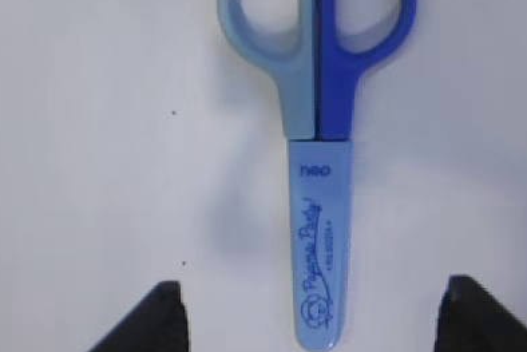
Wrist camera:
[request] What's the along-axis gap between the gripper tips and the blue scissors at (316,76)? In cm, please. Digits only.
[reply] 8.1
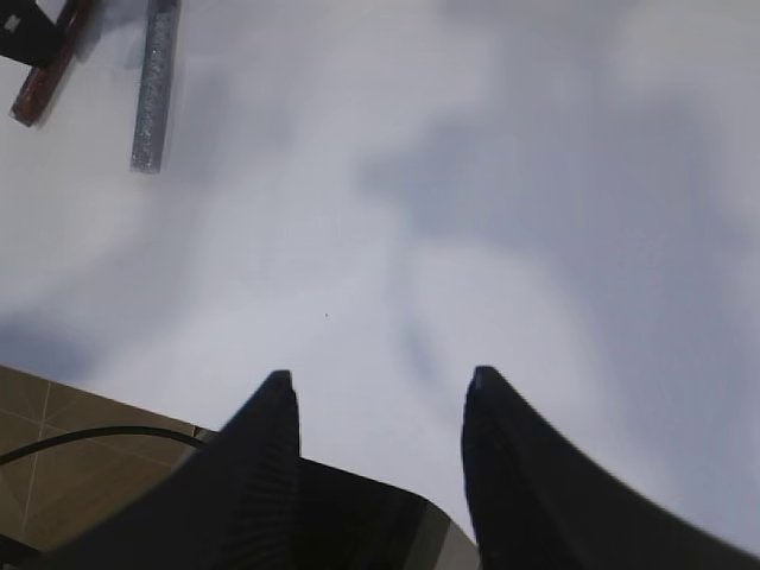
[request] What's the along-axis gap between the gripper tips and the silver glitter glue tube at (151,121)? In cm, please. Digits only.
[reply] 25.5
